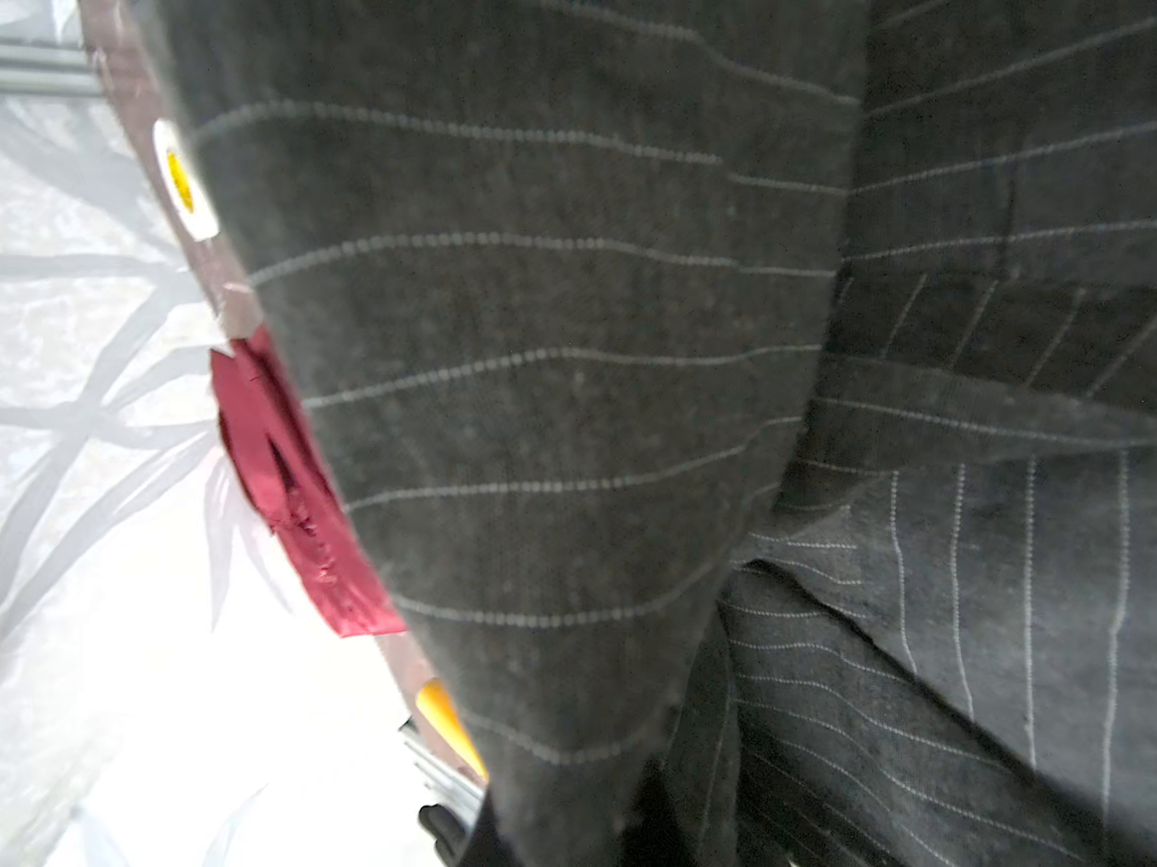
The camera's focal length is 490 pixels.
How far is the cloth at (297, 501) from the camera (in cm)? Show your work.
Actual size ≈ 24.3 cm
Edge pixels: (229, 355), (359, 634)
Size in the image = √((359 - 229)² + (634 - 355)²) = 308 px
Distance = focal length × actual size / size in the image = 490 × 24.3 / 308 = 38.7 cm
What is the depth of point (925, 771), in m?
0.110
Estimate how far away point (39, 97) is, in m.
0.463
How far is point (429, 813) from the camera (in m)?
0.544
